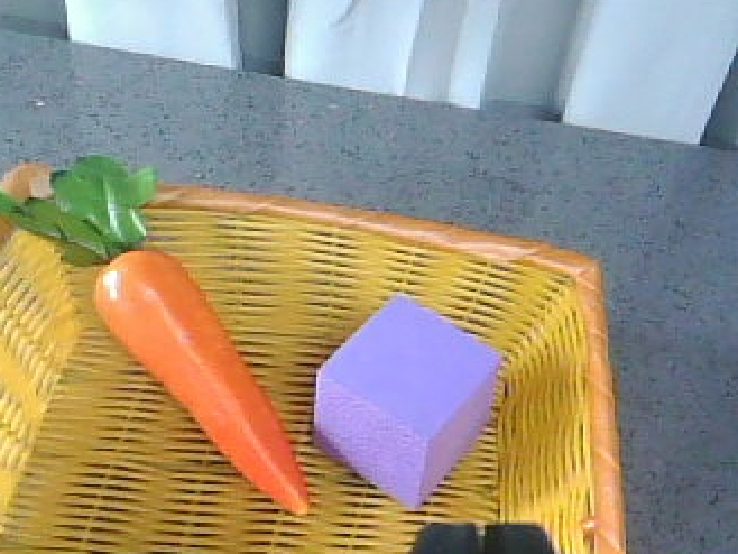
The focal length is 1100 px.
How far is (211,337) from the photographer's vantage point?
1.644 ft

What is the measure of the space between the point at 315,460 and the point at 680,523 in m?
0.183

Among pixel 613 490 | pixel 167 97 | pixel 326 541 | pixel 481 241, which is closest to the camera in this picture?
pixel 613 490

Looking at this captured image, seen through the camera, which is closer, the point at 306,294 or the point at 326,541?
the point at 326,541

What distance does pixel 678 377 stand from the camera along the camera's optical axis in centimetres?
59.3

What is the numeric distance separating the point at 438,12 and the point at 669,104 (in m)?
0.162

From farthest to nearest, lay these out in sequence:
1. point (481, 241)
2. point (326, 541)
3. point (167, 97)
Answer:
point (167, 97), point (481, 241), point (326, 541)

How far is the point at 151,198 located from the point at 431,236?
13.3 cm

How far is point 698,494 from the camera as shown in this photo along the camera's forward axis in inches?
21.37

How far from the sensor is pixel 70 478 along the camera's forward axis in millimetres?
495

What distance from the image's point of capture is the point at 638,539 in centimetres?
52.1

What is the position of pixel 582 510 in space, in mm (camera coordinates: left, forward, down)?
(-90, 459, 99)

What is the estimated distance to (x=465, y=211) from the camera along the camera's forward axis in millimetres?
658

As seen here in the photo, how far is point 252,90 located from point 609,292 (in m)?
0.254

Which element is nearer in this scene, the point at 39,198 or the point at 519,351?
the point at 39,198

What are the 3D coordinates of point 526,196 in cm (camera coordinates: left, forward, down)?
(-9.6, 67.4, -5.0)

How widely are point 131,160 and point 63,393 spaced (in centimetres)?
17.3

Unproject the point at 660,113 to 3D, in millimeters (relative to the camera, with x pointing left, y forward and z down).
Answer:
(-190, 713, -107)

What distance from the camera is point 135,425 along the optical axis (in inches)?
20.33

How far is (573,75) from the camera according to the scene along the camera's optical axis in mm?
704

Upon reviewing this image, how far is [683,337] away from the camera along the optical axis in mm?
614

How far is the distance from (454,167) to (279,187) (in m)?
0.110

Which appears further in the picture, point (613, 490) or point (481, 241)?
point (481, 241)
